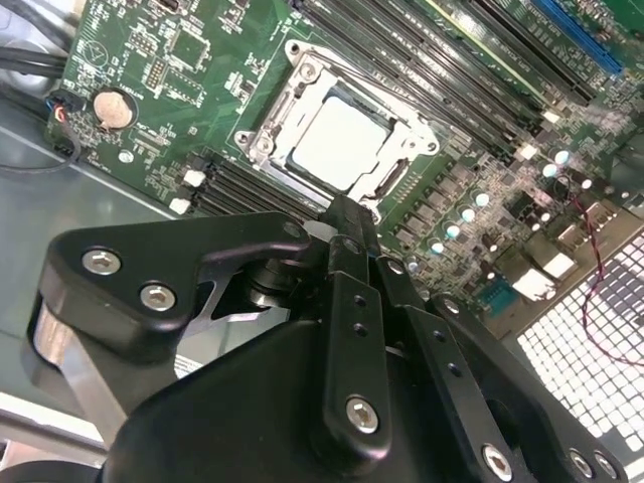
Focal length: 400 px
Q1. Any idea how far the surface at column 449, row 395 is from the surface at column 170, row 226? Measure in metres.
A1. 0.07 metres

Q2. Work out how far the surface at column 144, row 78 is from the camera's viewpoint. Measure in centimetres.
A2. 21 centimetres

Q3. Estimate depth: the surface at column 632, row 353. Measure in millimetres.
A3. 197 millimetres

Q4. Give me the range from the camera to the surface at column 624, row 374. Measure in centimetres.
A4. 20 centimetres

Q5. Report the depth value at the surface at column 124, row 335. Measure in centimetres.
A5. 7 centimetres

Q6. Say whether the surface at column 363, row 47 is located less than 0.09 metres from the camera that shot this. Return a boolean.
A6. False

